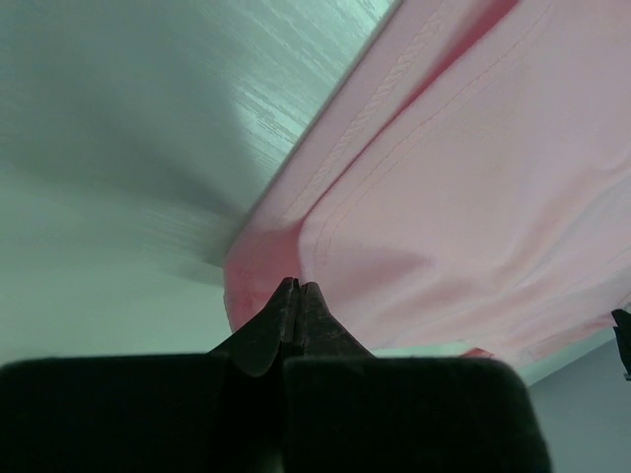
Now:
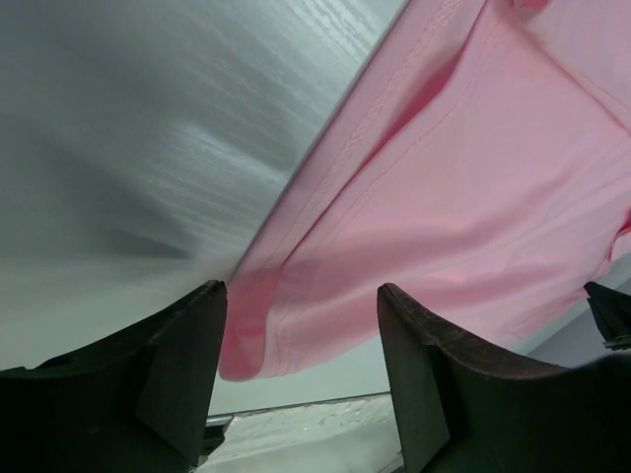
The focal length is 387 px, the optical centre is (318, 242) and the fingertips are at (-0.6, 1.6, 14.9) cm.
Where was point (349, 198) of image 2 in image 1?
[386, 146]
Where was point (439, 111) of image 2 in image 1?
[506, 40]
